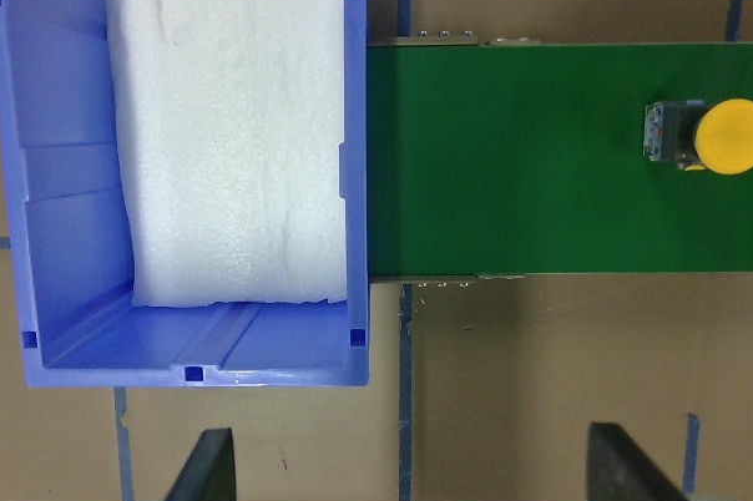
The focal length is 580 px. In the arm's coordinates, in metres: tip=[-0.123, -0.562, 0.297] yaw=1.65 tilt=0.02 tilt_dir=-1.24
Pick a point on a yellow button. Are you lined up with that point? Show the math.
Yellow button: at (727, 127)
Going straight down, the gripper lands at: (387, 278)
Gap right in the image: about 0.178 m
Gap up in the image: about 0.092 m
Image right, in the arm's axes = (cos(yaw), sin(yaw)) = (cos(1.65), sin(1.65)) = (-0.079, 0.997)
Image up, in the arm's axes = (-sin(yaw), cos(yaw)) = (-0.997, -0.079)
Move = gap right * image right + gap up * image up = 0.178 * (-0.079, 0.997) + 0.092 * (-0.997, -0.079) = (-0.106, 0.170) m
New position = tip + move = (-0.123, -0.562) + (-0.106, 0.170) = (-0.229, -0.392) m
Distance to move = sqrt((-0.106)^2 + 0.170^2) = 0.200 m
Lined up (within 0.02 m)? 0.200 >= 0.02, so no
